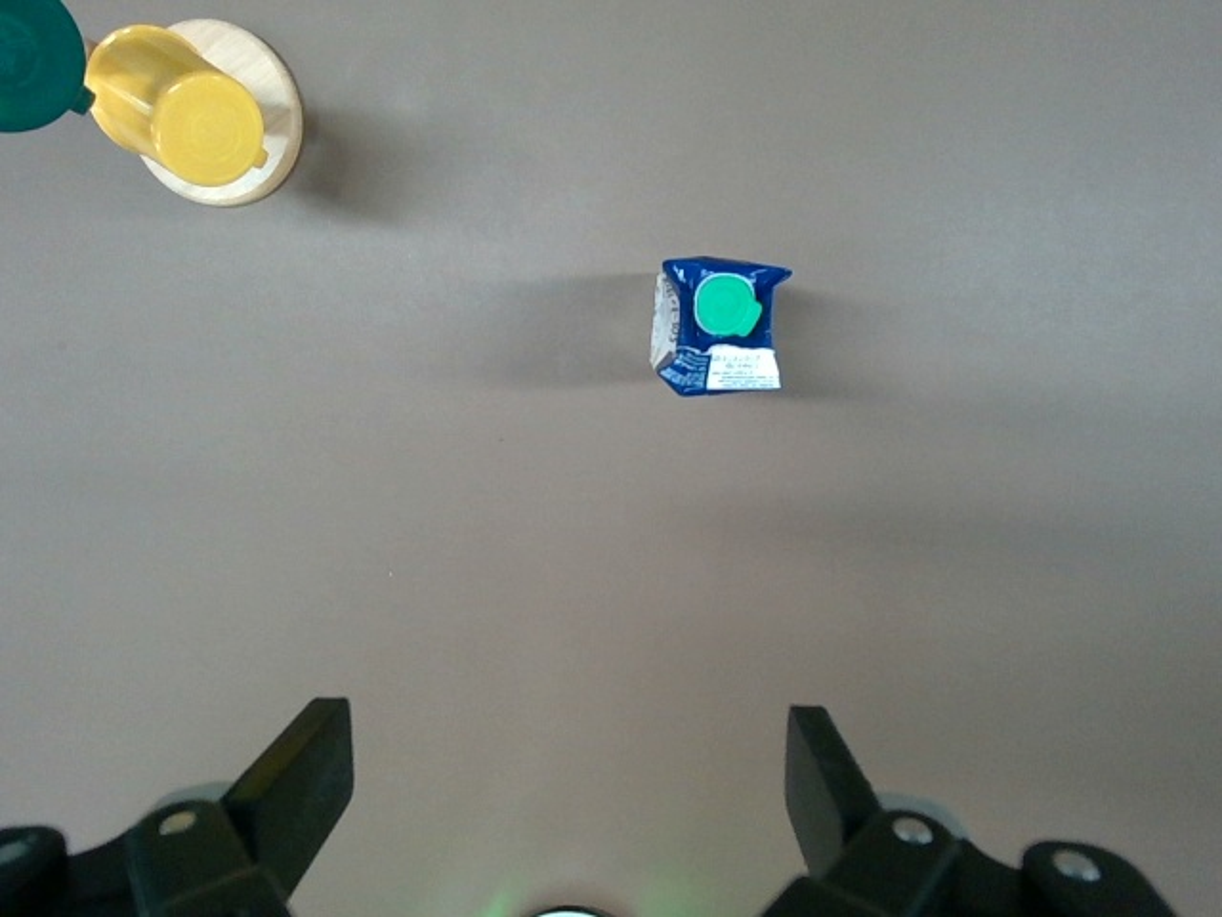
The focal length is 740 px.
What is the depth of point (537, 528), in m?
0.628
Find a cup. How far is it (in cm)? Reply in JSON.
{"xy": [167, 106], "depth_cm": 40.4}
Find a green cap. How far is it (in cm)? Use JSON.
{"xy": [728, 306], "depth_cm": 38.5}
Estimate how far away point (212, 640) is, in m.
0.661
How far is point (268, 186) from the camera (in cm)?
56.1
